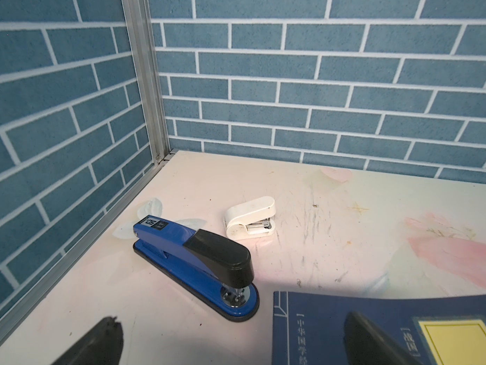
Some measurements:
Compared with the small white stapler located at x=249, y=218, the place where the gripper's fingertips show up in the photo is lower.
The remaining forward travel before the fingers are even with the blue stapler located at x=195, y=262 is 10.1 centimetres.
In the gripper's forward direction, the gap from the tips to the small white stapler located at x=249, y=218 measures 17.0 centimetres.
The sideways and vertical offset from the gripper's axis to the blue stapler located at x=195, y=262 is 3.4 centimetres to the left and 7.0 centimetres down.
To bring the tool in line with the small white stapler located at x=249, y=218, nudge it right.
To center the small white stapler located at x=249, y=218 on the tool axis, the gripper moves 2.0 centimetres to the right and 7.2 centimetres down.
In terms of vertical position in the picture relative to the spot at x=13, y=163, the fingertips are further down.
